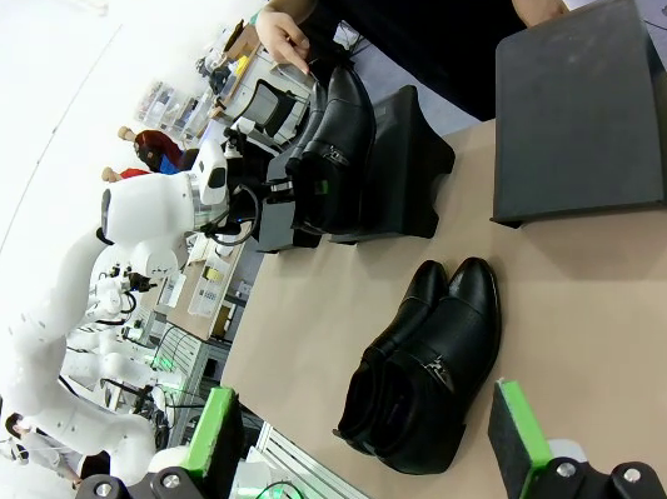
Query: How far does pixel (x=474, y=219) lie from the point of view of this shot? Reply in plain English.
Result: The camera sees pixel (x=474, y=219) at a depth of 24.5 inches.
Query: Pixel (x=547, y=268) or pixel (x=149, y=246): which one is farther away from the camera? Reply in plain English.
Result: When pixel (x=547, y=268) and pixel (x=149, y=246) are compared by camera distance, the farther is pixel (x=149, y=246).
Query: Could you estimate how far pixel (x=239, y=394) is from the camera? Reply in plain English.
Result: Pixel (x=239, y=394) sits 41.4 inches from the camera.
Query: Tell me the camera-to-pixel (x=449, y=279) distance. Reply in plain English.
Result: The estimated depth of pixel (x=449, y=279) from the camera is 24.3 inches.
